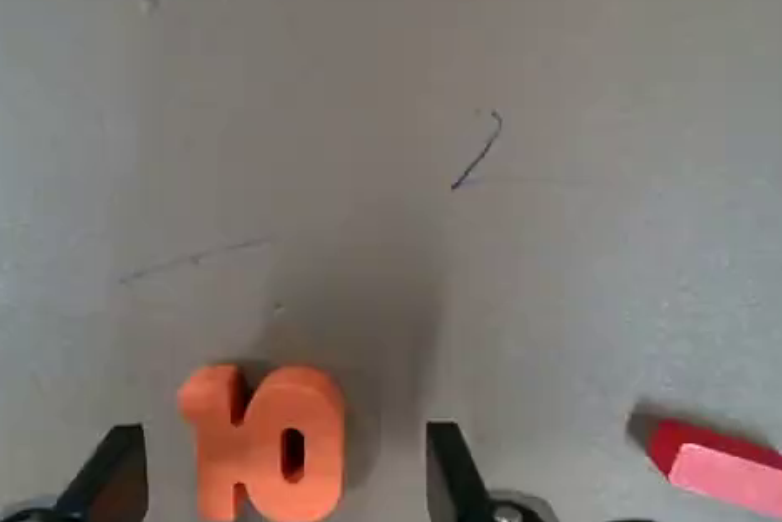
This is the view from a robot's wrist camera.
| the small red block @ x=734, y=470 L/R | right |
